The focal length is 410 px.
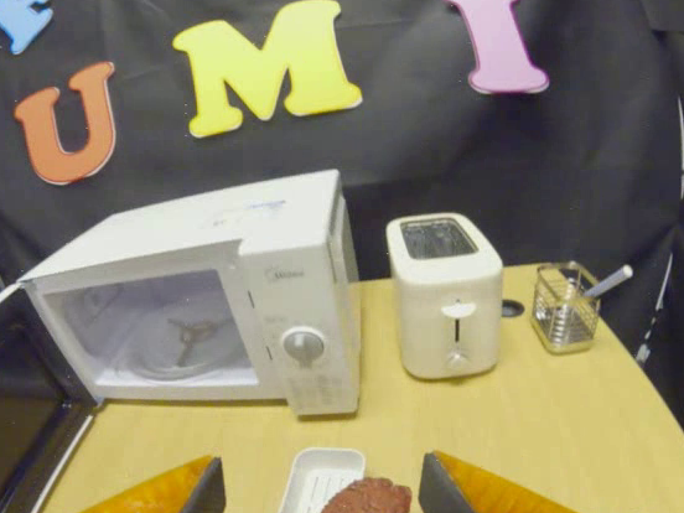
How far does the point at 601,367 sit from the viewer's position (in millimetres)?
430

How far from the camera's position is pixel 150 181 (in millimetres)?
769

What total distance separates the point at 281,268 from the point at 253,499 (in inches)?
10.95

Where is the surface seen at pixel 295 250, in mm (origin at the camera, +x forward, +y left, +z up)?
(343, 40, 6)

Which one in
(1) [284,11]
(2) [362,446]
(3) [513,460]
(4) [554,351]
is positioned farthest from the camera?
(1) [284,11]

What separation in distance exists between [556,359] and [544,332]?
0.049m

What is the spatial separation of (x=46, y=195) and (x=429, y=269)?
0.900 m

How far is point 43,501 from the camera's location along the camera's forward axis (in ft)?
0.987

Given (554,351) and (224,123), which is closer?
(554,351)

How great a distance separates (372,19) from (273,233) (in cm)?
63.2

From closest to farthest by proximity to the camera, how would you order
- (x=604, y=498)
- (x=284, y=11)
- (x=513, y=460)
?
(x=604, y=498) → (x=513, y=460) → (x=284, y=11)

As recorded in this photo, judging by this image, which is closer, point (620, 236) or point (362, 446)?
point (362, 446)

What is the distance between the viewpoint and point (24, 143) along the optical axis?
70.2 cm

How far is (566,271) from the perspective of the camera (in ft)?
1.841

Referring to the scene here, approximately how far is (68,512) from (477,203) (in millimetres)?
916

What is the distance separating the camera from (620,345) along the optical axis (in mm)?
460

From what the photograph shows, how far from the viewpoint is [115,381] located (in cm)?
49.6

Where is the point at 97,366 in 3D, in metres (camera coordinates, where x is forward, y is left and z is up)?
(0.493, 0.371, -0.179)

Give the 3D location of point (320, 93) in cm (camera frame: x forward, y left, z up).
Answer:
(74.1, 3.6, 37.9)

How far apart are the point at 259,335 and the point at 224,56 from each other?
0.678 meters

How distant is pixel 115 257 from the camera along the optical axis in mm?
392

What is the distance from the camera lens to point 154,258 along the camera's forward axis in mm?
376

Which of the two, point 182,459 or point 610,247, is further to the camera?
point 610,247
